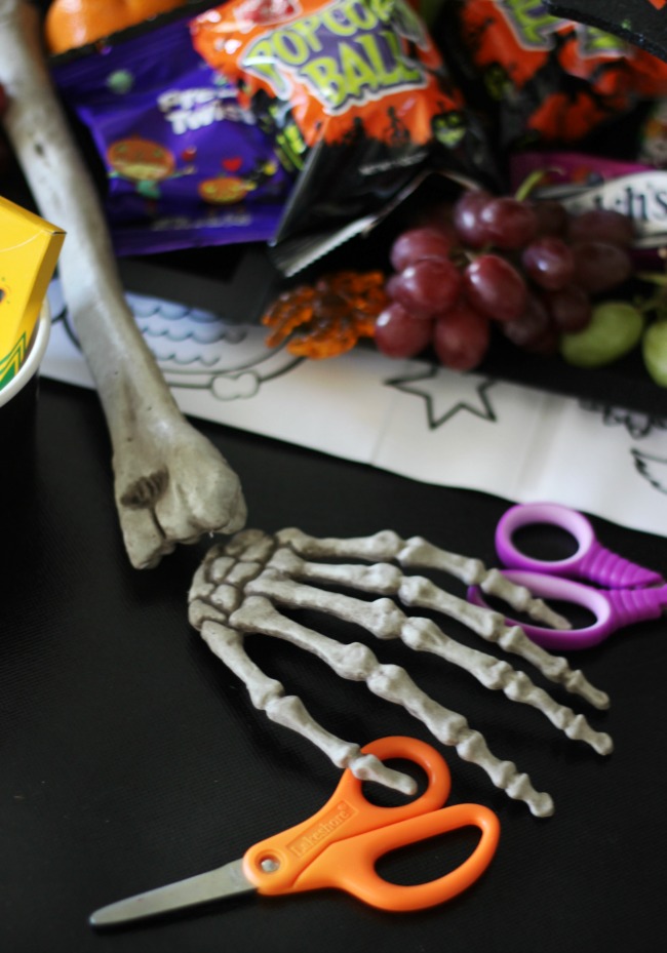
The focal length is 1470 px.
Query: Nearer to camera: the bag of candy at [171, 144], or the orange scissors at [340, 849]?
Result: The orange scissors
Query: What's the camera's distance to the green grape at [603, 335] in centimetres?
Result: Roughly 53.4 cm
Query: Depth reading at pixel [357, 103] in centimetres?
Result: Roughly 54.3 cm
